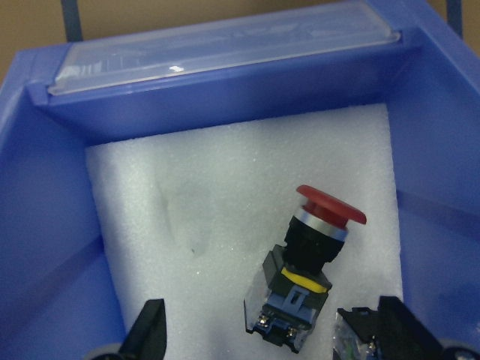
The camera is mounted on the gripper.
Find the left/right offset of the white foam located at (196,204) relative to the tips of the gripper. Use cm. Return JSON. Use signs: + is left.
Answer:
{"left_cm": 3.9}
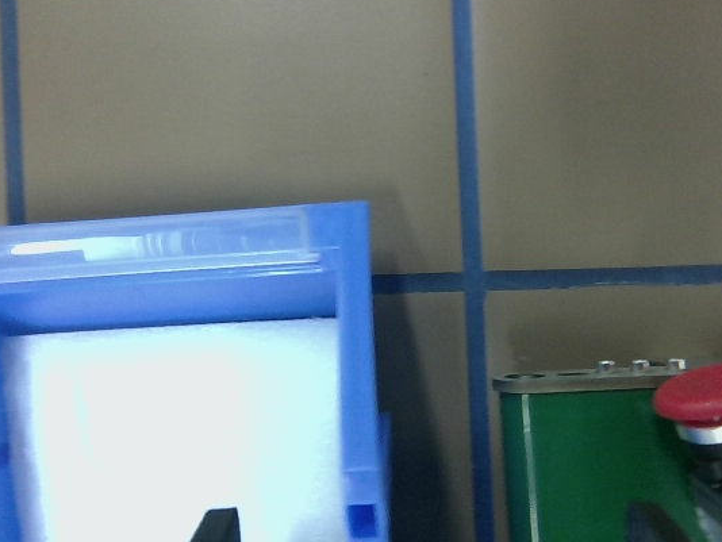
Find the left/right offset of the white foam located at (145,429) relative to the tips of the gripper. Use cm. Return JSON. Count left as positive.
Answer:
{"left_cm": 12.6}
